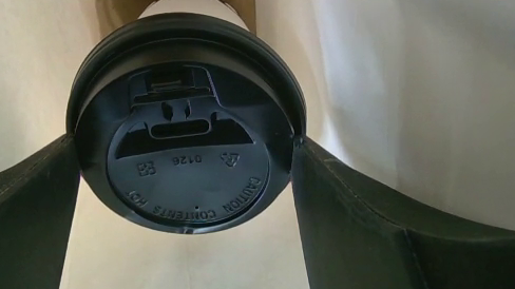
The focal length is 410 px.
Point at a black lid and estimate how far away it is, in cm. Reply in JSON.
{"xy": [187, 113], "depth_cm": 13.2}
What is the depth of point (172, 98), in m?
0.130
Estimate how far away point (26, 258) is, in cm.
9.8
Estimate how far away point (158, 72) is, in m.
0.127
